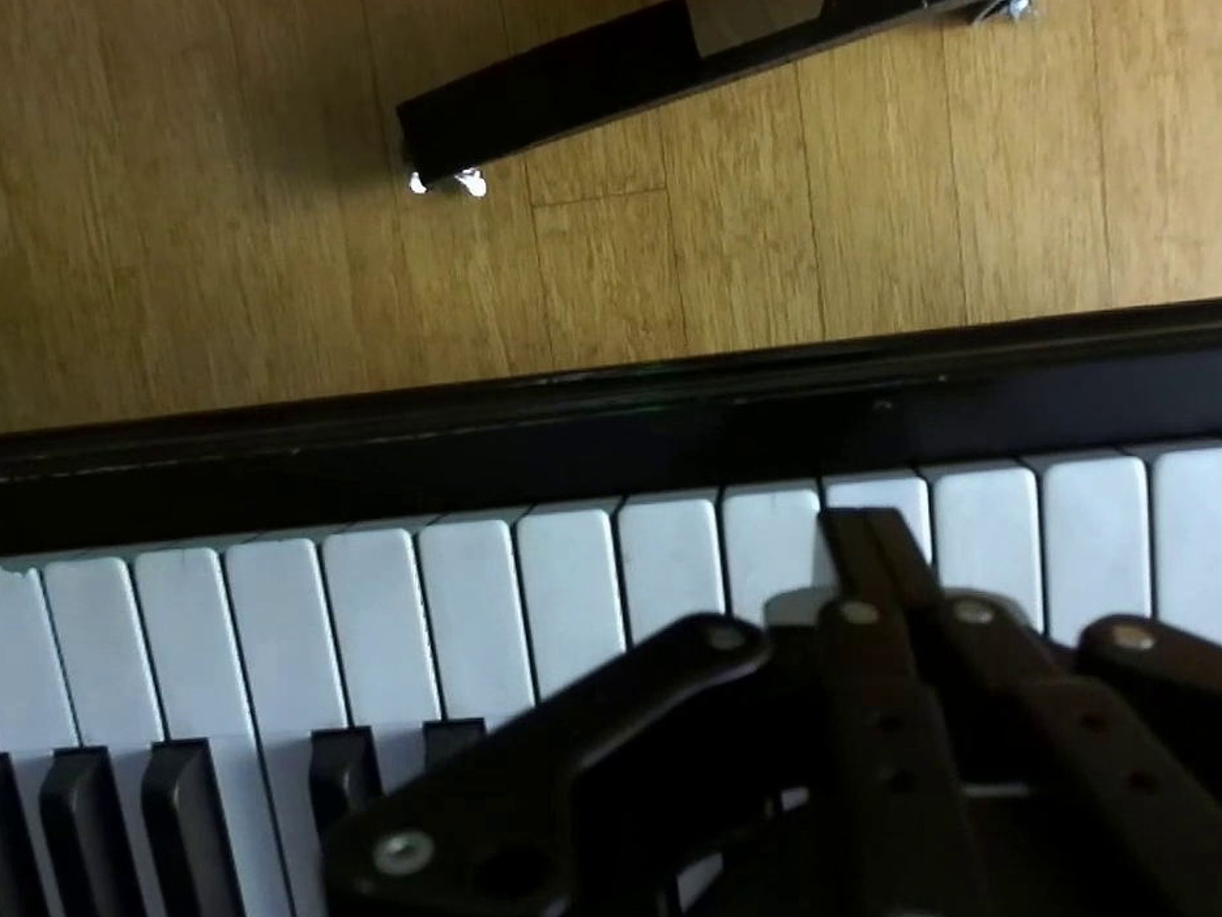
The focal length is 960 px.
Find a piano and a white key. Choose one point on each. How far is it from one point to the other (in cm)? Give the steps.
Piano: pixel (166, 601), depth ≈ 23.1 cm
White key: pixel (565, 542), depth ≈ 21.9 cm
Gap in the image plane ≈ 9.9 cm
Depth gap = 23.1 − 21.9 = 1.2 cm
Total distance = √(gap in the image plane² + depth gap²) = √(9.9² + 1.2²) = 10.0 cm
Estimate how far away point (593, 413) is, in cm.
23.2
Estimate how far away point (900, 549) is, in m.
0.150
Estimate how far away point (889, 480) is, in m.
0.213
